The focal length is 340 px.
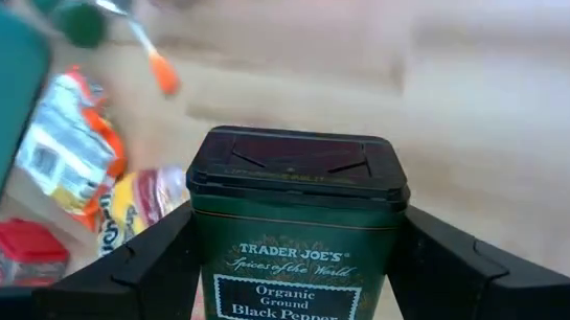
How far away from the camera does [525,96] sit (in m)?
0.175

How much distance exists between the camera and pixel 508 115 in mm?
177

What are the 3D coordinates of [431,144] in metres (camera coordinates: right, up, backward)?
(0.079, 0.008, -0.189)

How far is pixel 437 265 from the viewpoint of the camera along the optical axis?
80mm

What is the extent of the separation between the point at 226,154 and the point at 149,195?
0.492ft

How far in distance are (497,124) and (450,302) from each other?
13.4cm

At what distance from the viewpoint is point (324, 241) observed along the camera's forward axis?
9.0cm

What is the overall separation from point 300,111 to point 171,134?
11.2 centimetres

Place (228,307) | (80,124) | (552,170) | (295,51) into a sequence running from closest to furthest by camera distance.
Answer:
(228,307)
(552,170)
(295,51)
(80,124)

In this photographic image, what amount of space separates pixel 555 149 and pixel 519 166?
0.055 feet

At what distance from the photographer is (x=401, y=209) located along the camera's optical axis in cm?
8.4

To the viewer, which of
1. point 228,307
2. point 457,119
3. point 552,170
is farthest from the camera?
point 457,119

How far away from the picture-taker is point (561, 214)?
16.1 centimetres

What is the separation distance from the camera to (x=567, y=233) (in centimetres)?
15.9

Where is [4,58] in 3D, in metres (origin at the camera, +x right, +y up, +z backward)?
(-0.282, 0.103, -0.322)

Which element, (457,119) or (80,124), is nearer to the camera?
(457,119)

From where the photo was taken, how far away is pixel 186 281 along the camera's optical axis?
8.2 cm

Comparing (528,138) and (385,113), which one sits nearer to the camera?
(528,138)

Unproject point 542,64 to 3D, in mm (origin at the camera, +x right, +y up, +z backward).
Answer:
(128, 48, -175)

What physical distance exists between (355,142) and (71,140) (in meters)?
0.257

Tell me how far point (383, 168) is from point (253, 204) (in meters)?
0.035

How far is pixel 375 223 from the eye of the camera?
0.086 meters

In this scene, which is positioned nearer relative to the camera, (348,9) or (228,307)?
(228,307)
